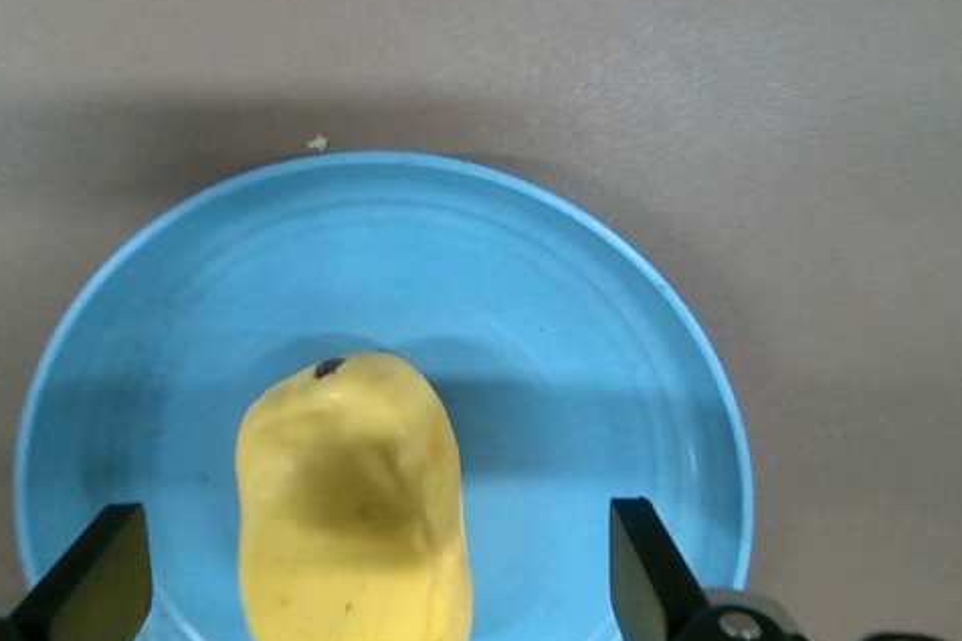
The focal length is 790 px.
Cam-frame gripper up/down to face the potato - down
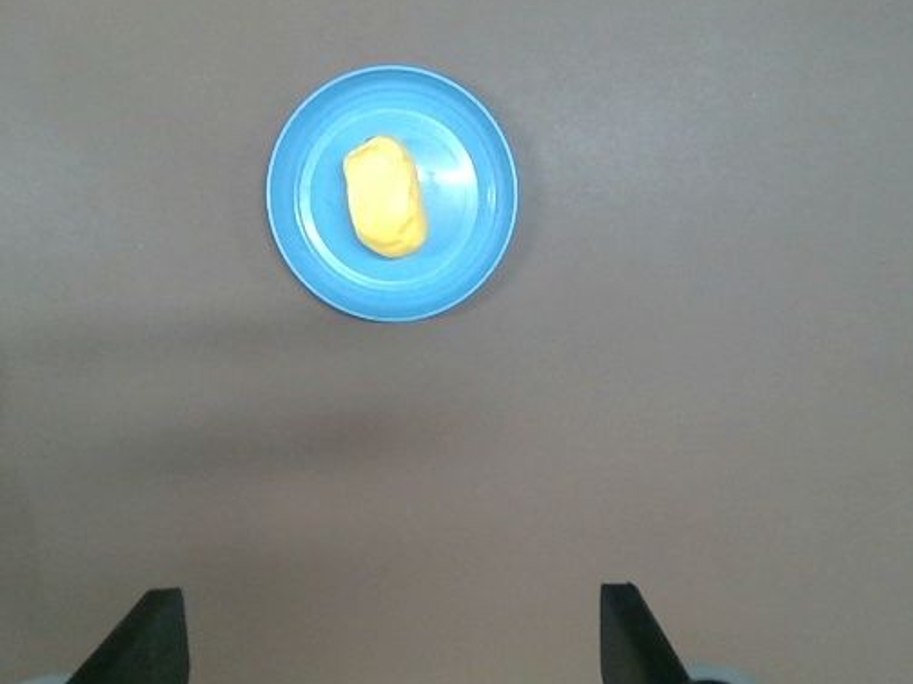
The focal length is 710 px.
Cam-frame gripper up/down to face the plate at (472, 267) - up
